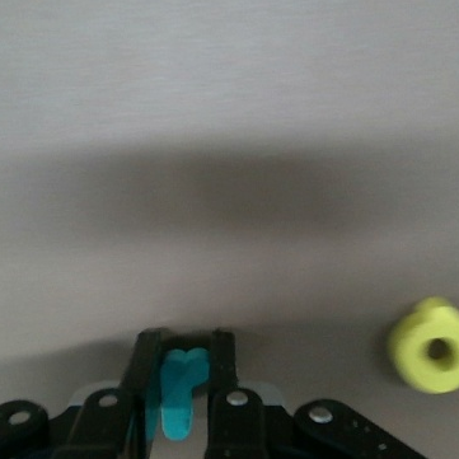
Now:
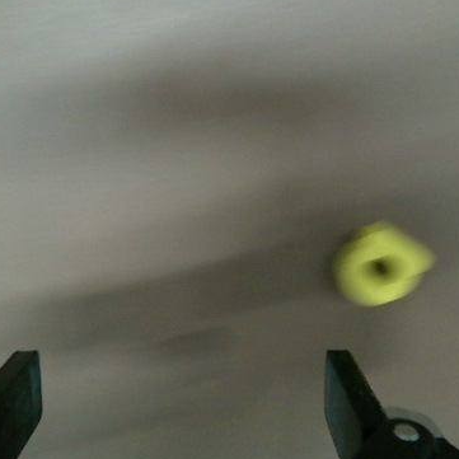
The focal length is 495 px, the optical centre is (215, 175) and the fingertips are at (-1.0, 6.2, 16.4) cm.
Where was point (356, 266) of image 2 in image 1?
[414, 344]
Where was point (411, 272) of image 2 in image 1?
out of view
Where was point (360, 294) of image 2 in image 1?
[418, 377]
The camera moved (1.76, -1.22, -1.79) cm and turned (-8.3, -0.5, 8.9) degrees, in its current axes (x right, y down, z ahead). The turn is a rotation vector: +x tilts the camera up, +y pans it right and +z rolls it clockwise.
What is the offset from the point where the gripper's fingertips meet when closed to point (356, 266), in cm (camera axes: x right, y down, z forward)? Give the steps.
Match in image 1: (414, 344)
Lens distortion: small
Corrected for the turn = (414, 344) rotated by (8.3, 0.5, -8.9) degrees = (430, 236)
Parallax in x = 430 - 356 = 74 px
Pixels from centre = 430 - 215 = 215 px
Depth = (focal length · move right - pixels from centre · move ahead) / parallax = (495 · 1.76 - 215 · (-1.79)) / 74 = (871.2 - (-384.85)) / 74 = 1256.05 / 74 = 17.0 cm
Right of the camera = (x - centre x) · depth / focal length = (356 - 215) · 17.0 / 495 = 4.8 cm
Down from the camera = (y - centre y) · depth / focal length = (266 - 175) · 17.0 / 495 = 3.1 cm
From the fingertips = (right, down, depth) - fingertips = (4.8, 3.1, 17.0) - (-1.0, 6.2, 16.4) = (5.8, -3.1, 0.6) cm
Is that point where the fingertips would close? no
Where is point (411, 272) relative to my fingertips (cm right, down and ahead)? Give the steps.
Match in image 1: out of view, so can't triangulate
Depth ≈ 17.2 cm
Right of the camera = (x - centre x) · depth / focal length = (411 - 215) · 17.2 / 495 = 6.8 cm
Down from the camera = (y - centre y) · depth / focal length = (272 - 175) · 17.2 / 495 = 3.4 cm
From the fingertips = (right, down, depth) - fingertips = (6.8, 3.4, 17.2) - (-1.0, 6.2, 16.4) = (7.8, -2.8, 0.8) cm
Is that point where the fingertips would close? no
